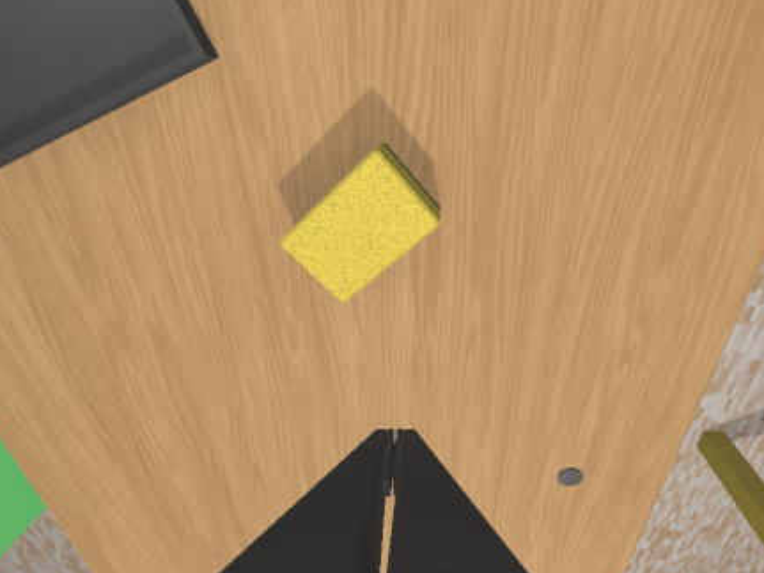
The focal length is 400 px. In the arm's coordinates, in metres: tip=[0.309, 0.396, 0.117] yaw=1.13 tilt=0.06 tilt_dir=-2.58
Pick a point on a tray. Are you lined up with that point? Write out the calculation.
Tray: at (78, 48)
Going straight down, the gripper lands at: (428, 231)
Offset right in the picture ≈ -0.210 m
Offset up in the picture ≈ 0.111 m
Picture right, in the arm's axes = (cos(yaw), sin(yaw)) = (cos(1.13), sin(1.13)) = (0.427, 0.904)
Picture up, in the arm's axes = (-sin(yaw), cos(yaw)) = (-0.904, 0.427)
Move = offset right × picture right + offset up × picture up = -0.210 × (0.427, 0.904) + 0.111 × (-0.904, 0.427) = (-0.190, -0.142) m
Target = tip + move = (0.309, 0.396) + (-0.190, -0.142) = (0.119, 0.254) m
Distance to move = √((-0.190)² + (-0.142)²) = 0.237 m
Lined up (within 0.02 m)? 0.237 ≥ 0.02, so no
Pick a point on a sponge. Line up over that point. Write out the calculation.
Sponge: at (362, 224)
Going straight down, the gripper lands at: (428, 231)
Offset right in the picture ≈ -0.041 m
Offset up in the picture ≈ 0.015 m
Picture right, in the arm's axes = (cos(yaw), sin(yaw)) = (cos(1.13), sin(1.13)) = (0.427, 0.904)
Picture up, in the arm's axes = (-sin(yaw), cos(yaw)) = (-0.904, 0.427)
Move = offset right × picture right + offset up × picture up = -0.041 × (0.427, 0.904) + 0.015 × (-0.904, 0.427) = (-0.031, -0.031) m
Target = tip + move = (0.309, 0.396) + (-0.031, -0.031) = (0.278, 0.365) m
Distance to move = √((-0.031)² + (-0.031)²) = 0.044 m
Lined up already (within 0.02 m)? 0.044 ≥ 0.02, so no
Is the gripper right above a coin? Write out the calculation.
Coin: at (569, 478)
Going straight down, the gripper lands at: (428, 231)
Offset right in the picture ≈ 0.144 m
Offset up in the picture ≈ -0.257 m
Picture right, in the arm's axes = (cos(yaw), sin(yaw)) = (cos(1.13), sin(1.13)) = (0.427, 0.904)
Picture up, in the arm's axes = (-sin(yaw), cos(yaw)) = (-0.904, 0.427)
Move = offset right × picture right + offset up × picture up = 0.144 × (0.427, 0.904) + (-0.257) × (-0.904, 0.427) = (0.294, 0.020) m
Target = tip + move = (0.309, 0.396) + (0.294, 0.020) = (0.603, 0.416) m
Distance to move = √(0.294² + 0.020²) = 0.295 m
Lined up (within 0.02 m)? 0.295 ≥ 0.02, so no
